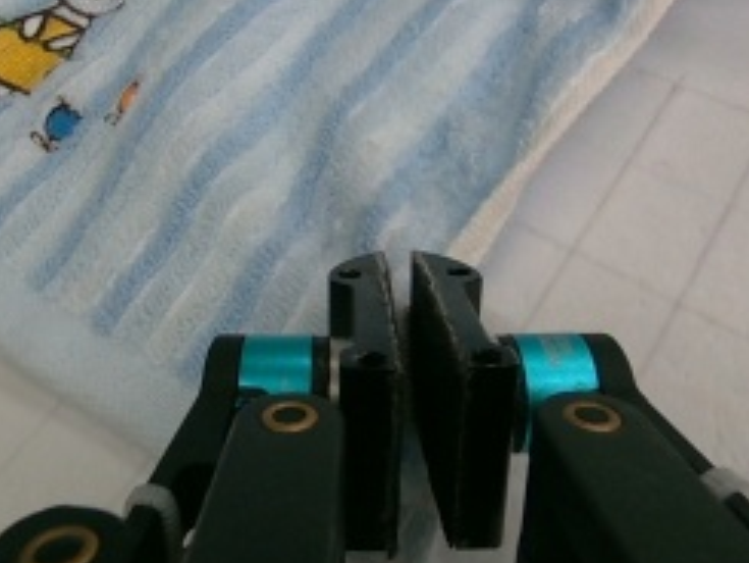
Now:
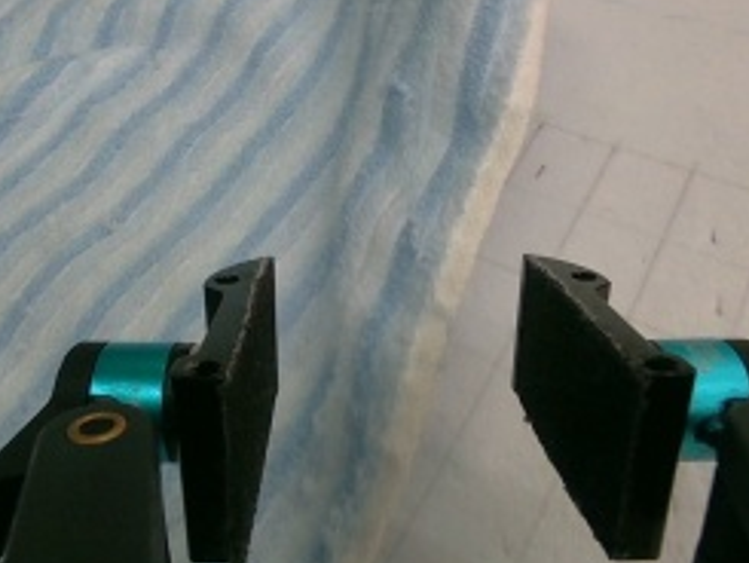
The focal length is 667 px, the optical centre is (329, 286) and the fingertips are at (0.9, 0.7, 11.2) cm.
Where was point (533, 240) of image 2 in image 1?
[569, 197]
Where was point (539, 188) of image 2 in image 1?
[583, 131]
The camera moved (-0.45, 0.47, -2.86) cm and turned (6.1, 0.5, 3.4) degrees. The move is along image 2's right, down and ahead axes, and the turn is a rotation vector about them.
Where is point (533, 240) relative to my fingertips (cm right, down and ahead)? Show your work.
Match in image 1: (569, 197)
Lens distortion: small
With the camera's turn undone = (569, 197) rotated by (-6.1, -0.5, -3.4) degrees = (557, 255)
Shift in x = 557 - 533 = 24 px
Pixels from centre = 557 - 329 = 228 px
Depth = (focal length · move right - pixels from centre · move ahead) / shift = (667 · (-0.45) - 228 · (-2.86)) / 24 = (-300.15 - (-652.08)) / 24 = 351.93 / 24 = 14.7 cm
Right of the camera = (x - centre x) · depth / focal length = (533 - 329) · 14.7 / 667 = 4.5 cm
Down from the camera = (y - centre y) · depth / focal length = (240 - 286) · 14.7 / 667 = -1.0 cm
From the fingertips = (right, down, depth) - fingertips = (4.5, -1.0, 14.7) - (0.9, 0.7, 11.2) = (3.6, -1.7, 3.5) cm
Would closing now pinch that exact spot? no
